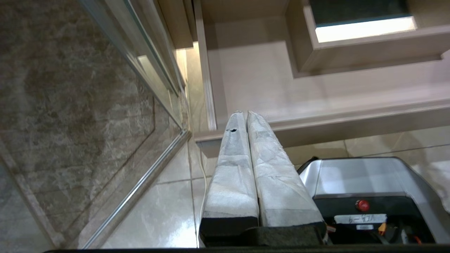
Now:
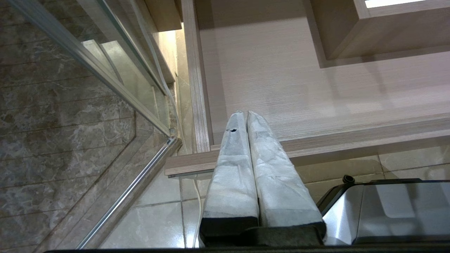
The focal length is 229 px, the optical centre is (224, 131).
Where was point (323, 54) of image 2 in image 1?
[296, 68]
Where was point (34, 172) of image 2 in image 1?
[75, 156]
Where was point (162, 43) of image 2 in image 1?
[178, 57]
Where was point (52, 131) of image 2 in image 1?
[89, 125]
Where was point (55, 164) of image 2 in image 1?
[91, 150]
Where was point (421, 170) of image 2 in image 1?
[376, 155]
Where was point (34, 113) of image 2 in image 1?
[73, 110]
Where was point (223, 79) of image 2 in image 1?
[225, 86]
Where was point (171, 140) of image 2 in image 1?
[183, 131]
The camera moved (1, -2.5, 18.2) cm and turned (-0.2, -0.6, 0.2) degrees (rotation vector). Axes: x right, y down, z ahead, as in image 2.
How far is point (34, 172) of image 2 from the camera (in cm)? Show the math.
Same point in image 1: (75, 156)
Lens distortion: small
Corrected for the turn = (75, 156) rotated by (0.2, 0.6, -0.2) degrees = (79, 156)
Parallax in x = 79 - 34 = 45 px
Pixels from centre = 79 - 224 = -145 px
Depth = (focal length * move right - pixels from centre * move ahead) / parallax = (229 * 1 - (-145) * 18.2) / 45 = (229 - (-2639)) / 45 = 2868 / 45 = 63.7 cm
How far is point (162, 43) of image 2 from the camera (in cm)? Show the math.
Same point in image 1: (178, 57)
Lens distortion: small
Corrected for the turn = (178, 57) rotated by (0.2, 0.6, -0.2) degrees = (180, 56)
Parallax in x = 180 - 162 = 18 px
Pixels from centre = 180 - 224 = -44 px
Depth = (focal length * move right - pixels from centre * move ahead) / parallax = (229 * 1 - (-44) * 18.2) / 18 = (229 - (-800.8)) / 18 = 1029.8 / 18 = 57.2 cm
